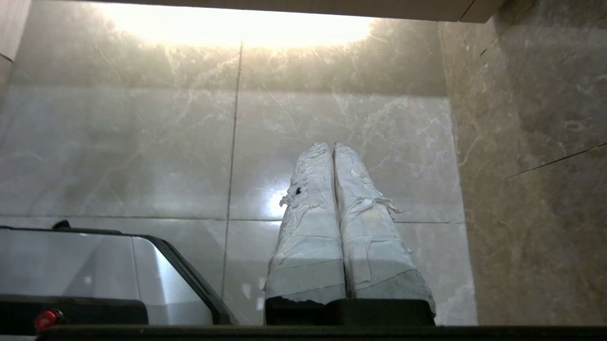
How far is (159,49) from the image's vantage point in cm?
76.9

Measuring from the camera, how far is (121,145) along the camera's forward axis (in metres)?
0.700

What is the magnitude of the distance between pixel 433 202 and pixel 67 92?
0.903 metres

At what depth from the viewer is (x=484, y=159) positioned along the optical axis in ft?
2.117

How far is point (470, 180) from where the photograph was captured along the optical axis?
0.690 metres

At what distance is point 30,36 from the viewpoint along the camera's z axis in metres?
0.756

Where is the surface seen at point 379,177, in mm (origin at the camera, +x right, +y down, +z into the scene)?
(173, 11, 719)

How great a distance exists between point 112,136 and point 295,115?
0.426 m

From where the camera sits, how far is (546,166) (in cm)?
49.8

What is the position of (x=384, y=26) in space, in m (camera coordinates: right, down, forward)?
(0.216, -0.400, 0.834)

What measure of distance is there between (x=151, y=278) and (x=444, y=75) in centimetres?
80.2

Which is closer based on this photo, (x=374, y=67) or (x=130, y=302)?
(x=130, y=302)

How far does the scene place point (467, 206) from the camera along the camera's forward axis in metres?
0.696

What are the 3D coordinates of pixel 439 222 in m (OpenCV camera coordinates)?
(0.306, 0.115, 0.698)

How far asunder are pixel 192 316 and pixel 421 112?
2.184 feet

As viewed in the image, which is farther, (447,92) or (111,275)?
(447,92)

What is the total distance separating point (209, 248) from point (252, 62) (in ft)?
1.520

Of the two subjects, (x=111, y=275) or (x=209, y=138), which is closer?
(x=111, y=275)

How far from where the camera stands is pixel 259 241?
2.176 ft

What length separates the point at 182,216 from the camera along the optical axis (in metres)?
0.668

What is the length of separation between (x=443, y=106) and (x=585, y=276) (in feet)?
1.543
